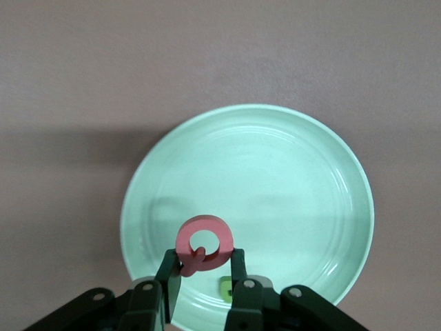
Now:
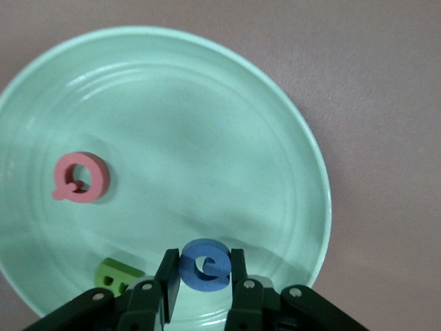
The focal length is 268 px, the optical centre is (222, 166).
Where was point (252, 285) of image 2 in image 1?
on the gripper
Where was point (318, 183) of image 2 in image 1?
[349, 161]
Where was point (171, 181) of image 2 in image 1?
[249, 201]
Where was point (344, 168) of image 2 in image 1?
[357, 144]
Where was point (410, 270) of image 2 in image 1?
[427, 191]
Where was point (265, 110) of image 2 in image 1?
[296, 130]
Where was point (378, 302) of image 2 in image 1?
[417, 222]
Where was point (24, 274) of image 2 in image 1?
[175, 311]
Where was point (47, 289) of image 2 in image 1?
[193, 316]
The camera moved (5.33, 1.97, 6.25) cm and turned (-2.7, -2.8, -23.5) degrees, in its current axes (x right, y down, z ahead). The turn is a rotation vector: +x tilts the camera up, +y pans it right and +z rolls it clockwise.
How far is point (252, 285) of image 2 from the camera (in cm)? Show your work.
In image 1: it moves with the camera, so can't triangulate
Depth: about 11.5 cm
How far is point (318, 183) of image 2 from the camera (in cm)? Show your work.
In image 1: (349, 161)
Lens distortion: small
Corrected for the turn = (349, 161) rotated by (2.7, 2.8, 23.5) degrees = (358, 203)
Parallax in x = 358 - 318 = 40 px
Pixels from centre = 358 - 222 = 136 px
Depth = (focal length * move right - pixels from centre * move ahead) / parallax = (268 * 5.33 - 136 * 6.25) / 40 = (1428.44 - 850) / 40 = 578.44 / 40 = 14.5 cm
